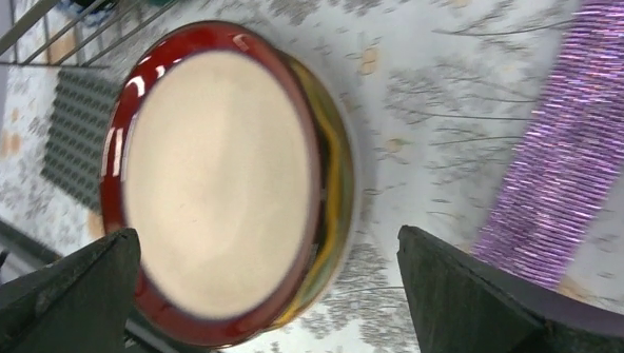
Determine whether the spot at pixel column 169, row 276 is positioned at a distance of less than 0.6 meters from the camera. Reply YES or NO.
YES
How far is the spot at pixel column 288, row 310 from where the picture was taken?
0.251 meters
What's the distance from my viewpoint to the spot at pixel column 397, row 191?
0.274 meters
Camera-to-spot at pixel column 229, row 169 range?
0.278 meters
